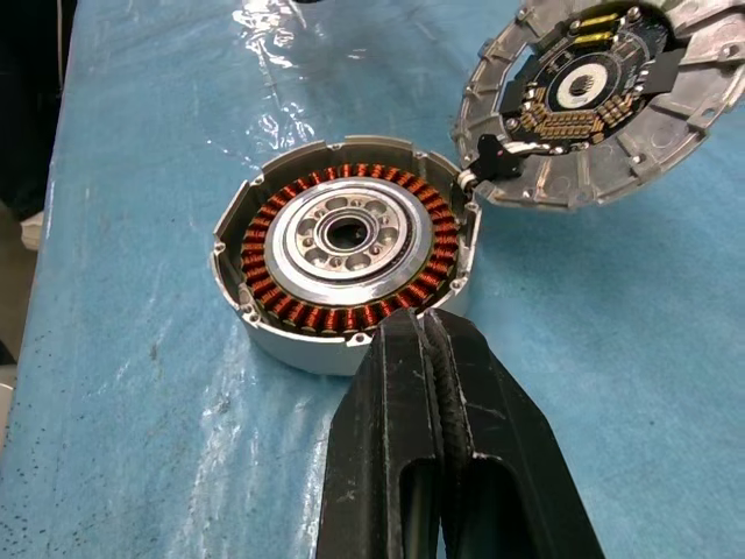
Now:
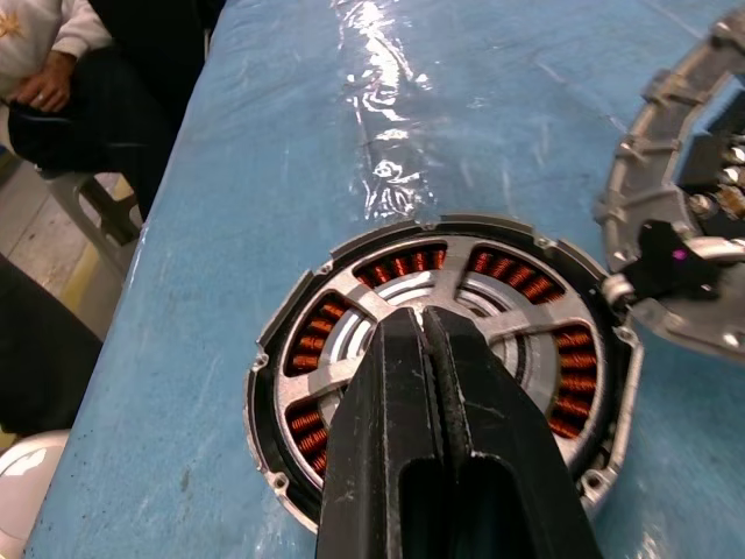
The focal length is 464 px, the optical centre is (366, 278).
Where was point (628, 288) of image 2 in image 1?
[472, 177]
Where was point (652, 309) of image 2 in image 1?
[486, 186]
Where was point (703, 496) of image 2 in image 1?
[516, 307]
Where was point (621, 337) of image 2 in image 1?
[469, 208]
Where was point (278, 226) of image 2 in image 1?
[199, 155]
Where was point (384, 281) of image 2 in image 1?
[305, 188]
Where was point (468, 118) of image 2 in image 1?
[359, 65]
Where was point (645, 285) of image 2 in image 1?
[482, 173]
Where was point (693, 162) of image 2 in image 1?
[507, 98]
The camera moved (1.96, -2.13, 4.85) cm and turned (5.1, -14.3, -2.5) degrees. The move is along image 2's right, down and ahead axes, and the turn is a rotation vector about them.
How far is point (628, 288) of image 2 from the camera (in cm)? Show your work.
Match in image 1: (472, 177)
Lens distortion: small
With the camera's turn undone = (472, 177) rotated by (-5.1, 14.3, 2.5) degrees = (605, 220)
Disparity in y = 220 - 288 = -68 px
Pixels from centre = 220 - 278 = -58 px
Depth = (focal length * move down - pixels from centre * move ahead) / disparity = (464 * (-2.13) - (-58) * 4.85) / (-68) = (-988.32 - (-281.3)) / (-68) = -707.02 / (-68) = 10.4 cm
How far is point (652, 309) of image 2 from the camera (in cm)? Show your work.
Match in image 1: (486, 186)
Lens distortion: small
With the camera's turn undone = (486, 186) rotated by (-5.1, 14.3, 2.5) degrees = (622, 230)
Disparity in y = 230 - 309 = -79 px
Pixels from centre = 230 - 278 = -48 px
Depth = (focal length * move down - pixels from centre * move ahead) / disparity = (464 * (-2.13) - (-48) * 4.85) / (-79) = (-988.32 - (-232.8)) / (-79) = -755.52 / (-79) = 9.6 cm
